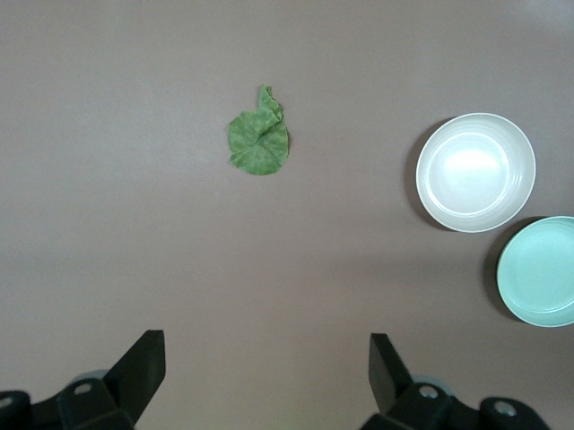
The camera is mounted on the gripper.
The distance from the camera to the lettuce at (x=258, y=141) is 58.9 cm.
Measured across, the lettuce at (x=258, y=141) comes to 10.1 cm.
